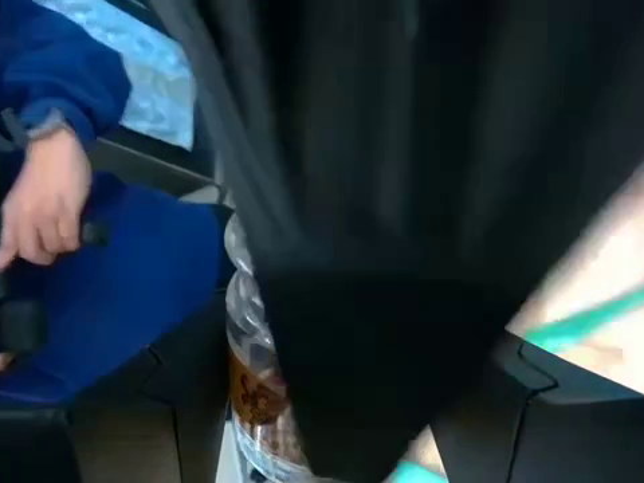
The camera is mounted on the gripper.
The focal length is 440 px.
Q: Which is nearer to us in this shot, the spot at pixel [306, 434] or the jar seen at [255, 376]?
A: The spot at pixel [306, 434]
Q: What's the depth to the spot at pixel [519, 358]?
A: About 2.8 inches
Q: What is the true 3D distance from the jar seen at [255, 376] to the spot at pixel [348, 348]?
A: About 1.5 inches
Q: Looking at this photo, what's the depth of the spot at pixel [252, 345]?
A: About 3.0 inches
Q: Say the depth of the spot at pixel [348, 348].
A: About 1.8 inches
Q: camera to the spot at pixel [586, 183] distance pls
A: About 1.5 inches
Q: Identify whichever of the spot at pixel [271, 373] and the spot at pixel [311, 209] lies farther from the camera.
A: The spot at pixel [271, 373]
